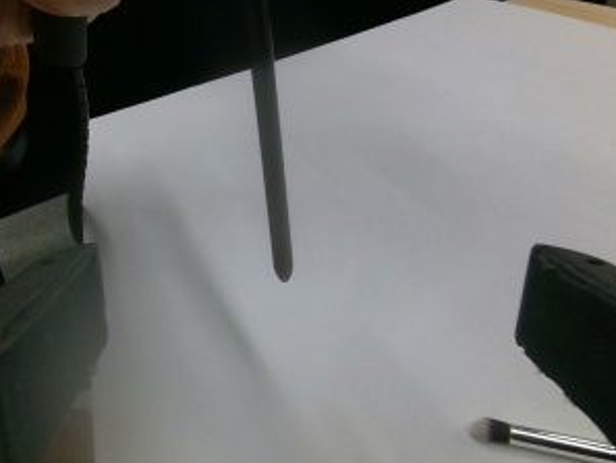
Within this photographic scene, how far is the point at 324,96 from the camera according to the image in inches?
16.96

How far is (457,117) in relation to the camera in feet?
1.20

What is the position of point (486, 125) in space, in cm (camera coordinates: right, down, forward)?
(13.3, -8.0, 35.1)

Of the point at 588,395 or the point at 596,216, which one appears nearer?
the point at 588,395

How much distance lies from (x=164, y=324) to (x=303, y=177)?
0.15 metres

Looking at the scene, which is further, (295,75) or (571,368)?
(295,75)

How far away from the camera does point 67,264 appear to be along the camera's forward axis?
7.8cm

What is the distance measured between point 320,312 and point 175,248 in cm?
11.5

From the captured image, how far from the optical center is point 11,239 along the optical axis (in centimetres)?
152.8

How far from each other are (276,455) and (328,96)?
0.33 meters

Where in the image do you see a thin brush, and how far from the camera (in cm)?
[550, 439], 17.8 cm

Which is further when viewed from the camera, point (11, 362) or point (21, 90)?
point (21, 90)

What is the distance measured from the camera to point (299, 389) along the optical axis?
8.25 inches

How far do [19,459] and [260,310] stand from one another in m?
0.19

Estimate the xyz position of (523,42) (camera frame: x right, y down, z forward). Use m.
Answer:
(0.205, -0.181, 0.447)

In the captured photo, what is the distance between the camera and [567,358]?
8.6cm

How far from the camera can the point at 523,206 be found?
28.0cm

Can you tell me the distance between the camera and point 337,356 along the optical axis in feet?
0.72
